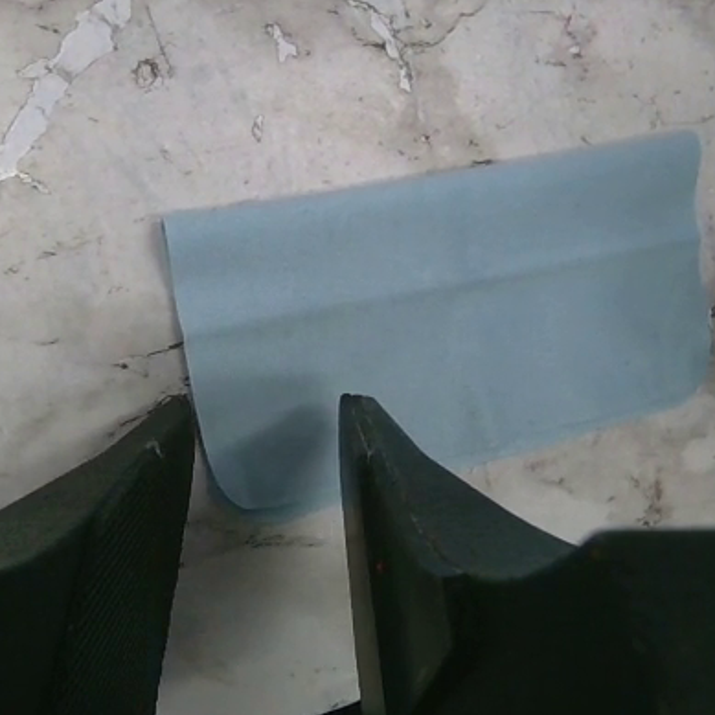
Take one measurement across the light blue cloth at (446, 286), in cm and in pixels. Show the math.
Real size ≈ 6.9 cm
Edge pixels: (429, 175), (475, 461)
Apparent size = sqrt((475 - 429)^2 + (461 - 175)^2) = 290 px
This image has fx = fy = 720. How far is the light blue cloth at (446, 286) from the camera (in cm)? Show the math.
Distance from the camera = focal length * real size / apparent size = 720 * 6.9 / 290 = 17.1 cm
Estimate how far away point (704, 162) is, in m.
0.190
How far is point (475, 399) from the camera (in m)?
0.172
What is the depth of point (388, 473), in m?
0.098
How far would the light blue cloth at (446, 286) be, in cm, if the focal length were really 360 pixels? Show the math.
Distance from the camera = focal length * real size / apparent size = 360 * 6.9 / 290 = 8.6 cm
